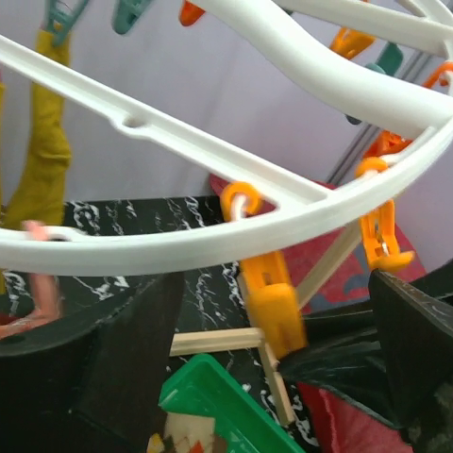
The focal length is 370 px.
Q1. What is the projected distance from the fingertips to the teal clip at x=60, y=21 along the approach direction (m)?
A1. 0.252m

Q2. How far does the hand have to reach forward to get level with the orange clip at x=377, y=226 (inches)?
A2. 1.0in

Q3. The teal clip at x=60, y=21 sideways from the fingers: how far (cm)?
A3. 18.8cm to the left

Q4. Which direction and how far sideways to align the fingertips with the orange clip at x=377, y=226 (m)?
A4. 0.044m to the right

